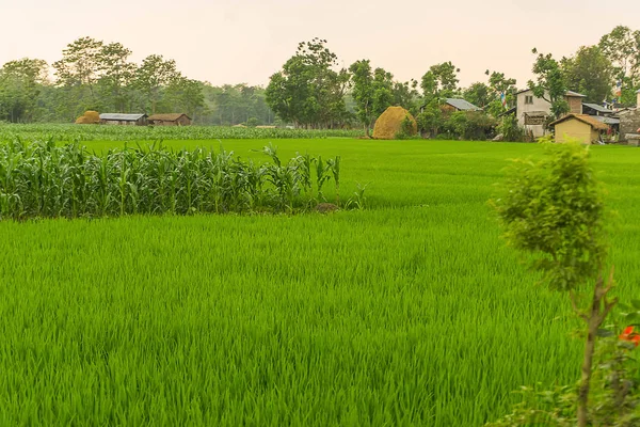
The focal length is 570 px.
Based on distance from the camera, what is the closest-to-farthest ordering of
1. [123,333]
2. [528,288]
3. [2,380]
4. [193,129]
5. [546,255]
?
[2,380], [123,333], [528,288], [546,255], [193,129]

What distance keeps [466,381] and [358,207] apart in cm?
898

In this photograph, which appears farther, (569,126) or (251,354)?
(569,126)

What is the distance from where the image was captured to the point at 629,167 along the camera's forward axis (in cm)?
2391

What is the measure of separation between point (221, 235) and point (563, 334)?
5.40 meters

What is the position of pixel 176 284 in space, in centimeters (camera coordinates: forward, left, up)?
(566, 143, -71)

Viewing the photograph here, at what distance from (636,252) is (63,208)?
949 centimetres

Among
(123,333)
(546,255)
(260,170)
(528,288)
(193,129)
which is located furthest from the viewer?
(193,129)

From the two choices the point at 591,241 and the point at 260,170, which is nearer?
the point at 591,241

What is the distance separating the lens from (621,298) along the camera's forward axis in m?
5.38

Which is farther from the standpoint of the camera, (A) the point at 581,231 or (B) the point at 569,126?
(B) the point at 569,126

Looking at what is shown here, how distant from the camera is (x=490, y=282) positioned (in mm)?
5945

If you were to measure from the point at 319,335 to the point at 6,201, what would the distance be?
8.17 metres

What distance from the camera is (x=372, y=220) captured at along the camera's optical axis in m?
10.2

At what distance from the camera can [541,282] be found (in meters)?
1.96

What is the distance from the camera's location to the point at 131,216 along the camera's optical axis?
10.3 meters

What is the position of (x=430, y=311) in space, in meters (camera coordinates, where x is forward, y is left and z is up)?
(4.80, -0.94, -0.83)

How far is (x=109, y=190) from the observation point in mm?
10859

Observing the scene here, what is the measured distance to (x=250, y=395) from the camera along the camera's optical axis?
123 inches

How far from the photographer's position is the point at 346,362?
3.66 m

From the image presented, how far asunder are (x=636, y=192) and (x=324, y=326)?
13474mm

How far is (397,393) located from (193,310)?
7.15ft

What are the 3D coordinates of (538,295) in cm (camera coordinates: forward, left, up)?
(548, -211, -79)
